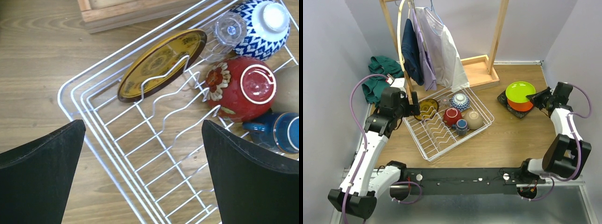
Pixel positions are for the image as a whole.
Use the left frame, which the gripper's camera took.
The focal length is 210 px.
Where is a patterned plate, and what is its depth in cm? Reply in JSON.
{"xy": [161, 63], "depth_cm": 30.9}
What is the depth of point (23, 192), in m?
0.080
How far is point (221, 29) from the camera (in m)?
0.299
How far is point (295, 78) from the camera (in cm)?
33.9
